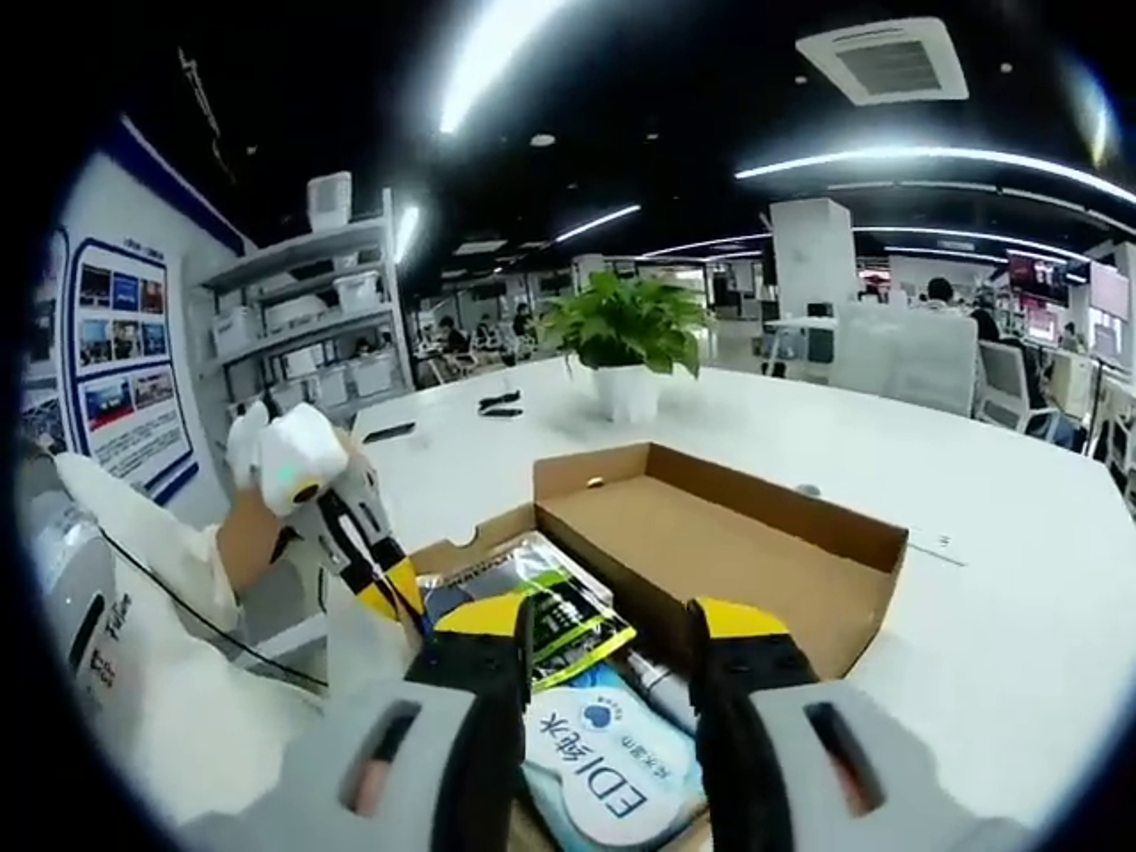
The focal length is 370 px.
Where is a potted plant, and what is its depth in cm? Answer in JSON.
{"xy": [629, 329], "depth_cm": 72.3}
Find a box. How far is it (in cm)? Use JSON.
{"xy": [671, 528], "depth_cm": 31.1}
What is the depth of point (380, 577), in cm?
24.0
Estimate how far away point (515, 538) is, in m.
0.331
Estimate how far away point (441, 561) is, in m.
0.293
